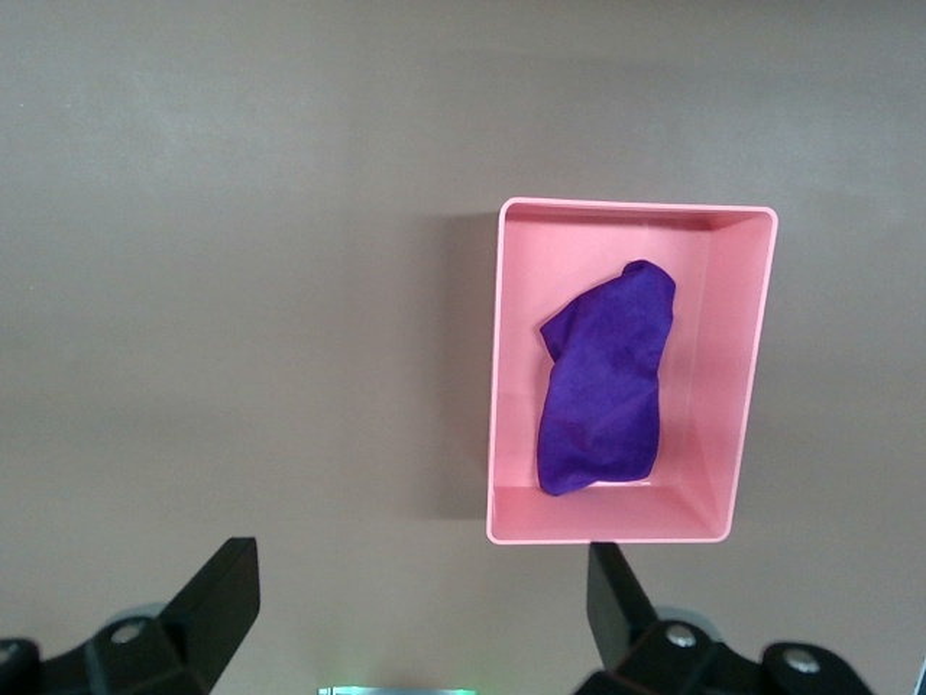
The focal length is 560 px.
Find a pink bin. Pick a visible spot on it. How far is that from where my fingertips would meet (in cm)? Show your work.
Where the fingertips would meet: at (429, 553), depth: about 16.4 cm
Pink bin: at (560, 246), depth: about 56.9 cm
Ahead = object depth - fingertip depth = 56.9 - 16.4 = 40.5 cm
Right of the fingertips: about 10.6 cm
Down from the fingertips: about -16.4 cm
Distance = sqrt(ahead^2 + right^2 + down^2) = sqrt(40.5^2 + 10.6^2 + (-16.4)^2) = 45.0 cm
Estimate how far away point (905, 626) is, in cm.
70.7
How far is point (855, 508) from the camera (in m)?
0.662
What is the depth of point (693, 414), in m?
0.609
